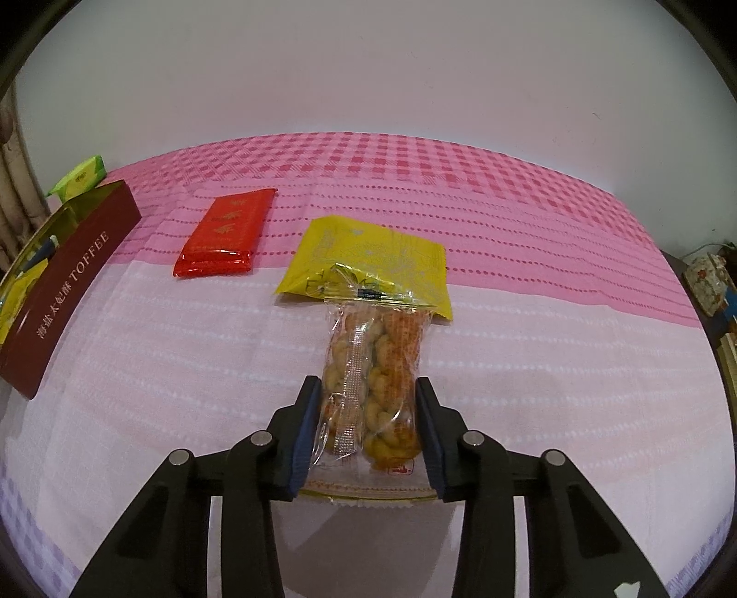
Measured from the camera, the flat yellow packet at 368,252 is sixteen centimetres away.
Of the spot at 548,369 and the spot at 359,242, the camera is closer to the spot at 548,369.
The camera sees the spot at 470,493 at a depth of six centimetres.
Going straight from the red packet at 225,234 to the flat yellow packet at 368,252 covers eleven centimetres.
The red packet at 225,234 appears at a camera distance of eighteen centimetres.
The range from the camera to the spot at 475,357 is fourteen centimetres.
